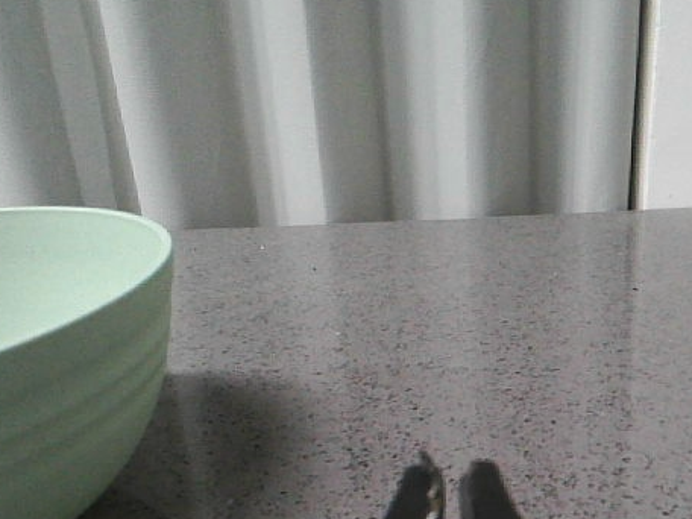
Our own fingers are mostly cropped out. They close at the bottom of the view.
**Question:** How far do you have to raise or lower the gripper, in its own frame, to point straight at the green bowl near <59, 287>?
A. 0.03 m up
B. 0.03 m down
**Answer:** B

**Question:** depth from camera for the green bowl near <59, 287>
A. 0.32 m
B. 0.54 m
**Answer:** A

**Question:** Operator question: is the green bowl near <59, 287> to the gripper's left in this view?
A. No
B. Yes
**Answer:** B

